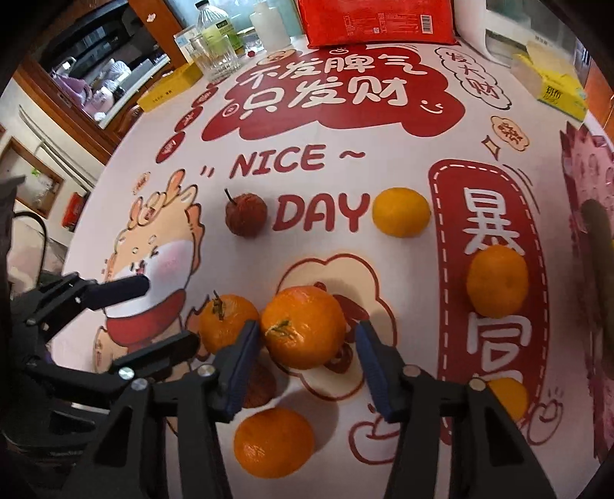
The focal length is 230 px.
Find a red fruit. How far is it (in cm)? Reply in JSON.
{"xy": [246, 214], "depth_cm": 15.4}
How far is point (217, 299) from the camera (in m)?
0.125
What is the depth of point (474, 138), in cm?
15.4
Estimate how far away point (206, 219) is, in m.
0.194
